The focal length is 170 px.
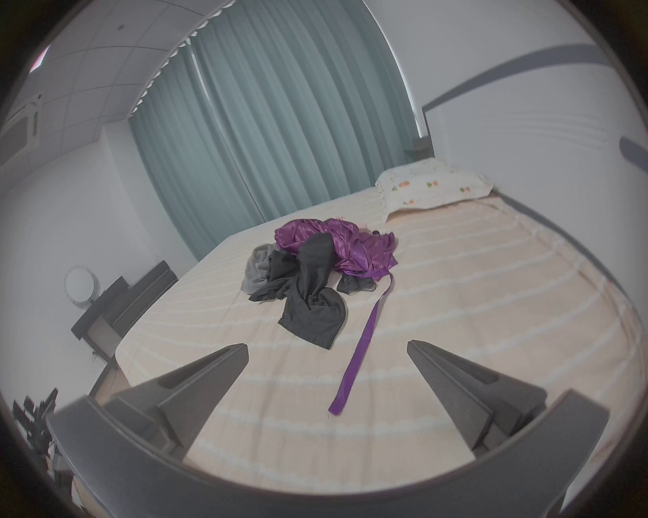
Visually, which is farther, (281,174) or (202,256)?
(202,256)

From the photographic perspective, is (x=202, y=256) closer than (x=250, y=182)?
No

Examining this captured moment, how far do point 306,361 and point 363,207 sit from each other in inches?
30.05

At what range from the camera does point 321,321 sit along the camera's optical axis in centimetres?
33.8

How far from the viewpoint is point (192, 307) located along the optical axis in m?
0.63

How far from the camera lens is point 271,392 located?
25.1 centimetres

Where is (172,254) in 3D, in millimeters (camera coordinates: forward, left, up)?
(2149, 2294, 80)

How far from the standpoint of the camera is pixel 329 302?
1.231 ft

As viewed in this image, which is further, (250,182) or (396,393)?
(250,182)

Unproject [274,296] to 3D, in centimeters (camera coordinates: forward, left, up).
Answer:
(47.8, 13.8, -10.6)

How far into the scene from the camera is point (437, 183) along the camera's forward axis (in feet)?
1.82

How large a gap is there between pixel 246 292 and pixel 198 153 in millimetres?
2028

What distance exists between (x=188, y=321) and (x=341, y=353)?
0.62 metres

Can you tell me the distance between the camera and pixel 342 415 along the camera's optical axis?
0.619 feet

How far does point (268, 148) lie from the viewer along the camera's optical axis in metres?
1.42

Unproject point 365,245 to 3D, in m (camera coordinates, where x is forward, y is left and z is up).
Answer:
(0.462, -0.112, 0.037)

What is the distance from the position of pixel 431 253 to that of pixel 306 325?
34.0 cm

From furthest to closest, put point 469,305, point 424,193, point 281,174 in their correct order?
point 281,174 > point 424,193 > point 469,305

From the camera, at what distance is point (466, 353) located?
0.19 metres

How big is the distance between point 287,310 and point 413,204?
22.05 inches

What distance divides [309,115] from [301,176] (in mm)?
543

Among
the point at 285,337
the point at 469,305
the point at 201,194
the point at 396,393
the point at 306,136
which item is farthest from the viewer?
the point at 201,194

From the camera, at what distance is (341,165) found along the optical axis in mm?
1414
